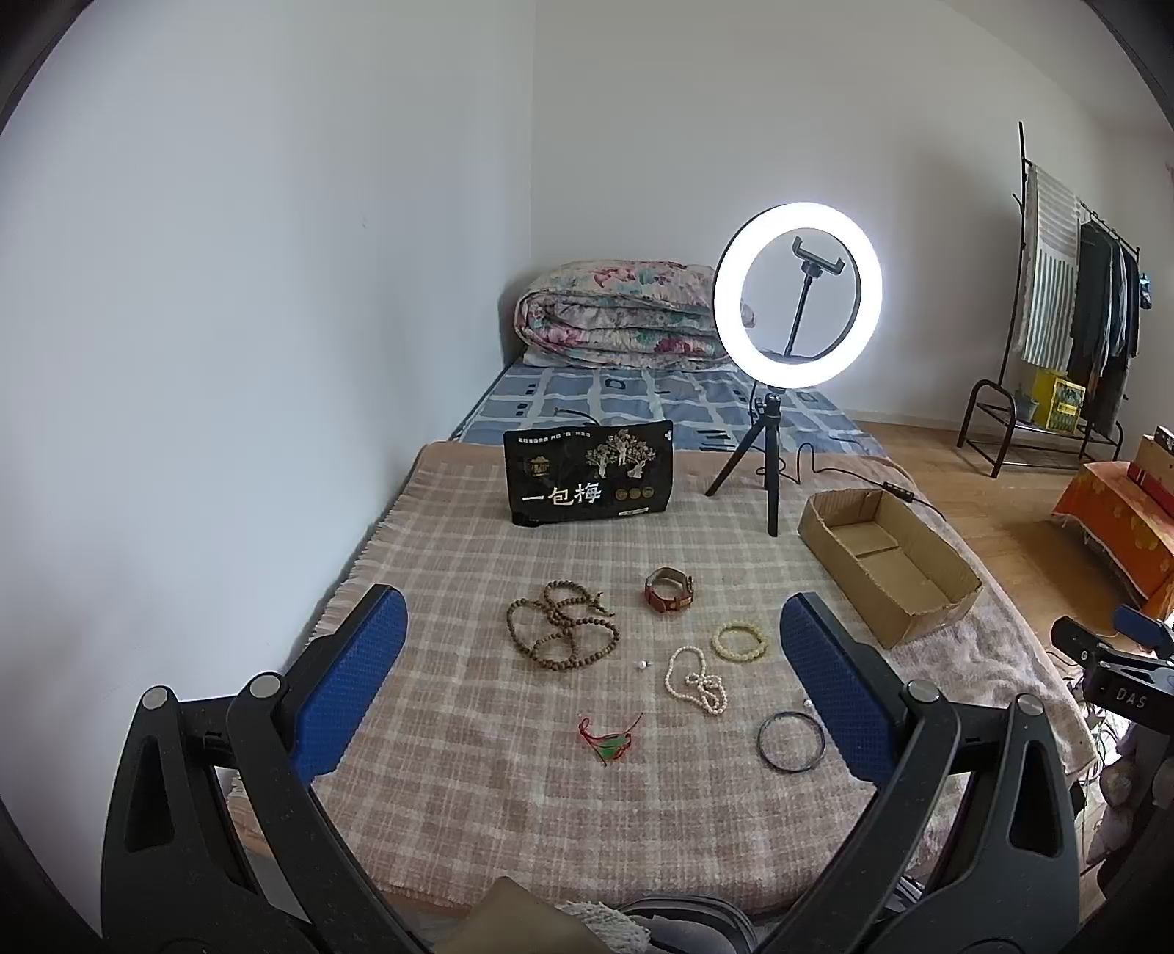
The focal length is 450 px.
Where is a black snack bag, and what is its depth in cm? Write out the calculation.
Position in the image: (580, 472)
Endpoints: (507, 479), (672, 464)
Apparent span = √((672 − 507)² + (479 − 464)²) = 166 px
Physical span ≈ 23.4 cm
Depth = focal length × physical span ÷ apparent span = 450 × 23.4 ÷ 166 = 63.4 cm
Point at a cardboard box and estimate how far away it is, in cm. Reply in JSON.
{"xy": [902, 577], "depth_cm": 50.7}
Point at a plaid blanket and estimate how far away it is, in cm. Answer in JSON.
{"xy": [467, 776], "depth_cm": 31.1}
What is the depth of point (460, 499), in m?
0.692
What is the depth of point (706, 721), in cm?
36.4
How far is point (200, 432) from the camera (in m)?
0.285
